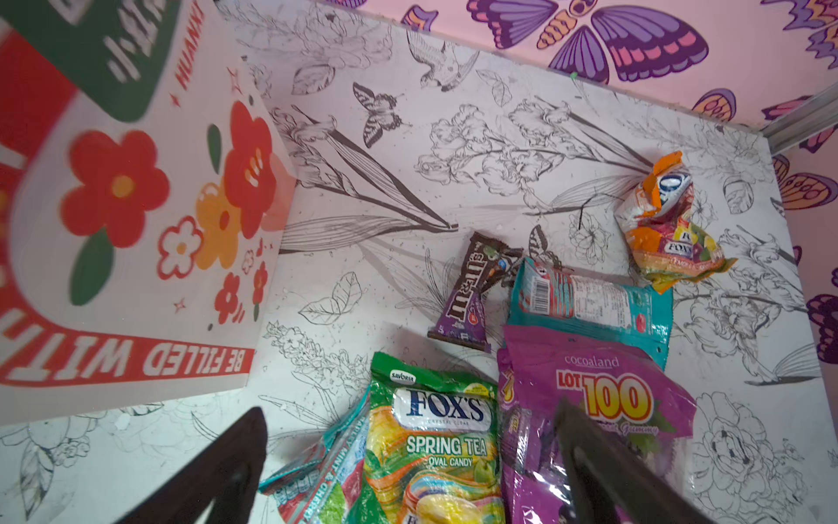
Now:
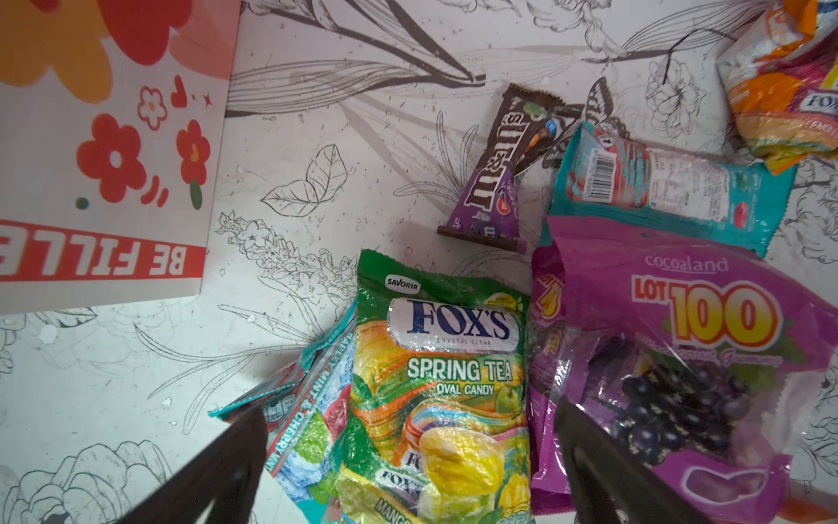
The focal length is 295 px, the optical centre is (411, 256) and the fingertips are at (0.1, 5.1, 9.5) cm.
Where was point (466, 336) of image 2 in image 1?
[450, 418]
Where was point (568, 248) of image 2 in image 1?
[515, 350]
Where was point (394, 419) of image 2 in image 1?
[397, 487]
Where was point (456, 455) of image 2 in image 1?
[445, 519]
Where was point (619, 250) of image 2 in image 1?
[548, 352]
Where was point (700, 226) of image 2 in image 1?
[613, 331]
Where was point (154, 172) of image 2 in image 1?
[241, 300]
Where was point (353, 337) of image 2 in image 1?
[366, 420]
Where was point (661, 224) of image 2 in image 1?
[584, 330]
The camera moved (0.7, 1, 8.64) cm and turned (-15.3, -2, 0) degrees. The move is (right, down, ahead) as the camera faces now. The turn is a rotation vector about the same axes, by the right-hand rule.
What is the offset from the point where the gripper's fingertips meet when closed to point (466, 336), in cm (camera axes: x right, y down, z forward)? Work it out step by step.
Match in image 1: (450, 418)
Lens distortion: small
Corrected for the turn = (450, 418) rotated by (15.3, 2, 0) degrees = (456, 327)
Parallax in x = 456 - 466 = -10 px
Pixels from centre = 456 - 411 = 45 px
Depth = (focal length * move right - pixels from centre * move ahead) / parallax = (295 * 0.7 - 45 * 8.64) / (-10) = (206.5 - 388.8) / (-10) = -182.3 / (-10) = 18.2 cm
Right of the camera: about 3.4 cm
Down from the camera: about 4.6 cm
From the fingertips = (right, down, depth) - fingertips = (3.4, 4.6, 18.2) - (0.1, 5.1, 9.5) = (3.3, -0.5, 8.7) cm
Between the fingers? no
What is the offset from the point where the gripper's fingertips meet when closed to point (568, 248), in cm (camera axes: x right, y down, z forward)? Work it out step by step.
Match in image 1: (515, 350)
Lens distortion: small
Corrected for the turn = (515, 350) rotated by (15.3, 2, 0) degrees = (522, 269)
Parallax in x = 522 - 568 = -46 px
Pixels from centre = 522 - 411 = 111 px
Depth = (focal length * move right - pixels from centre * move ahead) / parallax = (295 * 0.7 - 111 * 8.64) / (-46) = (206.5 - 959.04) / (-46) = -752.54 / (-46) = 16.4 cm
Right of the camera = (x - centre x) * depth / focal length = (568 - 411) * 16.4 / 295 = 8.7 cm
Down from the camera = (y - centre y) * depth / focal length = (248 - 256) * 16.4 / 295 = -0.4 cm
From the fingertips = (right, down, depth) - fingertips = (8.7, -0.4, 16.4) - (0.1, 5.1, 9.5) = (8.6, -5.5, 6.9) cm
Between the fingers? no
